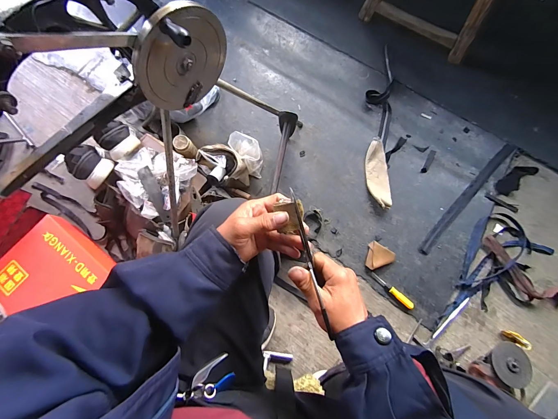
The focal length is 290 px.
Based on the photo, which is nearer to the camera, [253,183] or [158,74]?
[158,74]

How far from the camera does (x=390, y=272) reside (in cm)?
76.0

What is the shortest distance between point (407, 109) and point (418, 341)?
663 millimetres

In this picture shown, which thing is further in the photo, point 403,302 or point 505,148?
point 505,148

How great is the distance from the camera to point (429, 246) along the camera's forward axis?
773 mm

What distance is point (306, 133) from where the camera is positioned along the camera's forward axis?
874 mm

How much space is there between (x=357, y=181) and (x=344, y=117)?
208 mm

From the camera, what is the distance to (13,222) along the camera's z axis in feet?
2.31

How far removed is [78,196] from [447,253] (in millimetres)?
1021

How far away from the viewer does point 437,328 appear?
28.02 inches

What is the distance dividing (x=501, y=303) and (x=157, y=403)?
0.81m

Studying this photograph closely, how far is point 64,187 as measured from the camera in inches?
31.71

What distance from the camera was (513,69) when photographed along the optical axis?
1.03 meters

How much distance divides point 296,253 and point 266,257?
0.07m

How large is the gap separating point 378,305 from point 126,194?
692 millimetres

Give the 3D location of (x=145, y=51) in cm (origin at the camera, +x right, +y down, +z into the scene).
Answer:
(-18.3, -21.7, 39.2)

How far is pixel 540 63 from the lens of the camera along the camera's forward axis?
0.96 metres

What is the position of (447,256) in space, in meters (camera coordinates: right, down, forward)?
(0.449, 0.123, 0.760)

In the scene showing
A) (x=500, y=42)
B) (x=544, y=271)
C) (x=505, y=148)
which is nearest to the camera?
(x=544, y=271)

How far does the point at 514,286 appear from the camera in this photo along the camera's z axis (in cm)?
71.9

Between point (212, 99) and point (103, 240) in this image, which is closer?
point (103, 240)

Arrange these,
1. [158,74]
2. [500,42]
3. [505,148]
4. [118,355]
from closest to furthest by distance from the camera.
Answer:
[118,355] < [158,74] < [505,148] < [500,42]

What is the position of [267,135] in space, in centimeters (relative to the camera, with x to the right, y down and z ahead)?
(-3.6, -22.6, 87.6)
